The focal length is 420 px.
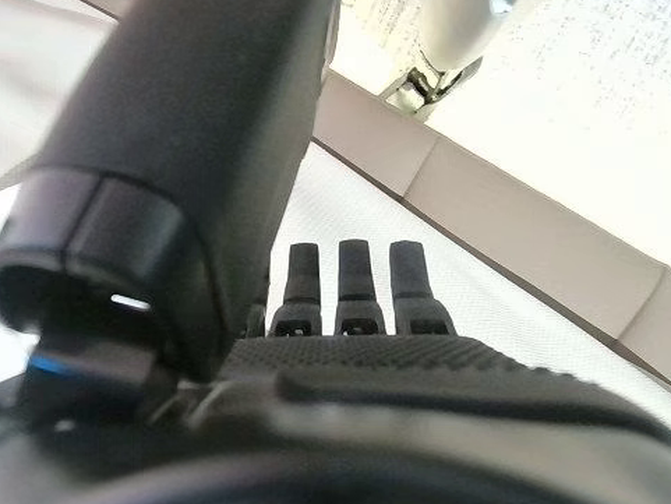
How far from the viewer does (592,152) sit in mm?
593

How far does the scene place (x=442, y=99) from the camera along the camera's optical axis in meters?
0.598

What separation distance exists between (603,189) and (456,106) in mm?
222

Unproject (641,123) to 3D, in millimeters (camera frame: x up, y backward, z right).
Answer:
(166, -578, 388)

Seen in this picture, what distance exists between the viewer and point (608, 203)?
60.8 cm

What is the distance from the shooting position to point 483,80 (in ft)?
1.915

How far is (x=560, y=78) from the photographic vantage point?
57.4 centimetres

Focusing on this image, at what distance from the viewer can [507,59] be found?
57.4 centimetres

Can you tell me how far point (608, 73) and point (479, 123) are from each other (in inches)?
6.33

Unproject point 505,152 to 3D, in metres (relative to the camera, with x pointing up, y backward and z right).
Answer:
(0.137, -0.603, 0.231)

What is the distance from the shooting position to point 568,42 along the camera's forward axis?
563 millimetres

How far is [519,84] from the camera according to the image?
58.0cm

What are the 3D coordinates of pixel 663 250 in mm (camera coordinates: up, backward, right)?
(3, -615, 435)

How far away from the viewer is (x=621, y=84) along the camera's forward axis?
22.38 inches
